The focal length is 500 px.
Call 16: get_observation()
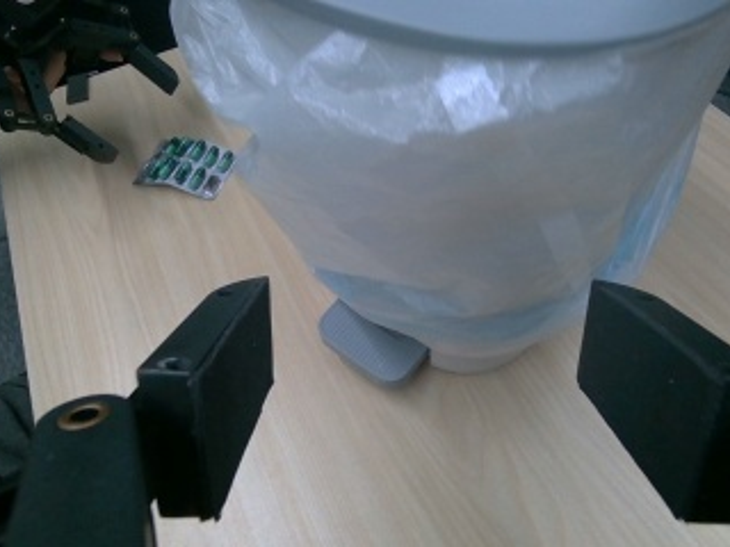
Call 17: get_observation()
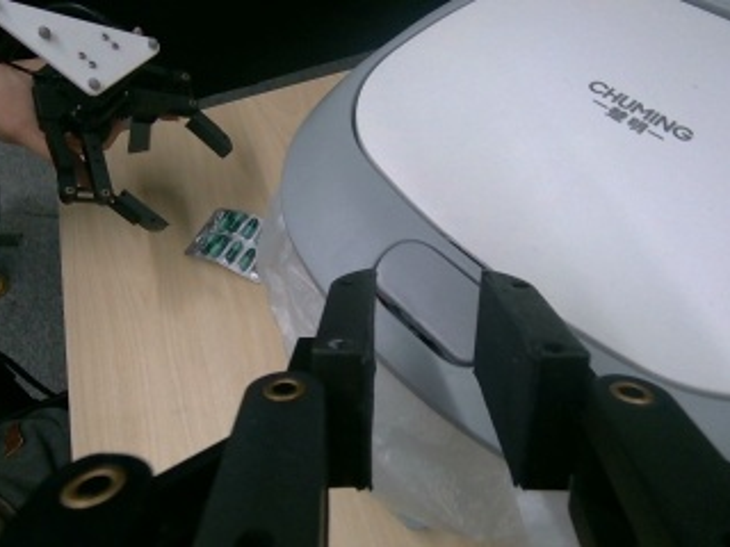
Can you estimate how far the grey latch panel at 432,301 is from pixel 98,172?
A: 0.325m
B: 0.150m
A
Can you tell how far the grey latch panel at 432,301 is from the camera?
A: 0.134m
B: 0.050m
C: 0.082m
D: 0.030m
A
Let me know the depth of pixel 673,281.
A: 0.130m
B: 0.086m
A
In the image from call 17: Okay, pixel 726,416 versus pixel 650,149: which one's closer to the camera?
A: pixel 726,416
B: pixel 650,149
A
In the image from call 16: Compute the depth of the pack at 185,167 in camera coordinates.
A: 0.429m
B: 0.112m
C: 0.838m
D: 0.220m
A
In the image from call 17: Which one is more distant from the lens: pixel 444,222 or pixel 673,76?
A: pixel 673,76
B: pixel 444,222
A
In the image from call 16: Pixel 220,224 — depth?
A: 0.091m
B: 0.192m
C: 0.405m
C
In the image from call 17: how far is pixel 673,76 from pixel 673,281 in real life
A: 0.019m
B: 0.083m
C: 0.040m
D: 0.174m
B
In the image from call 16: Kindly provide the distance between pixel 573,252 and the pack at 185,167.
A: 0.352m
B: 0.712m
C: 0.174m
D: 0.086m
A
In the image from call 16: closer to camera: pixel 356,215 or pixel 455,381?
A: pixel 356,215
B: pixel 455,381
A
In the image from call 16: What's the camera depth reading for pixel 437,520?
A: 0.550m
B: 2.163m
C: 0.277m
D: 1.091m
C
